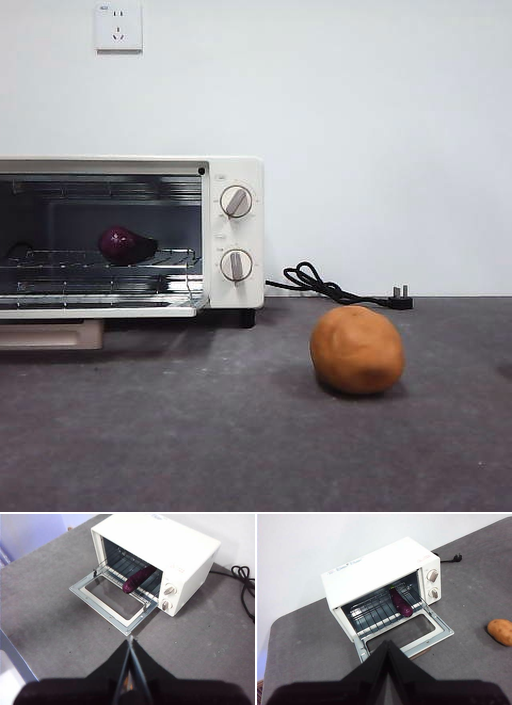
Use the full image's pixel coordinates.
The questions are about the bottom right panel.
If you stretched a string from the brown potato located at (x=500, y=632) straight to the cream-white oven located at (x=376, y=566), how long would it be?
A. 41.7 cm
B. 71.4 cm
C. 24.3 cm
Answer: A.
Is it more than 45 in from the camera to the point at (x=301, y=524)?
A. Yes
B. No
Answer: B.
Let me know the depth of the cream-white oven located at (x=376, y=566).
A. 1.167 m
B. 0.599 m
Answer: B.
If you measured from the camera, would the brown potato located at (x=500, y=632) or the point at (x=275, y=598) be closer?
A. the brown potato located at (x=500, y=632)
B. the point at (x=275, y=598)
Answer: A.
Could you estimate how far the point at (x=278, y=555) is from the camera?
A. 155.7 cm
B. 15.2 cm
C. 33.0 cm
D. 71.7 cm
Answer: D.
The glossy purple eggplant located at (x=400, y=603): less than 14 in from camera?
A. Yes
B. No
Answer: B.
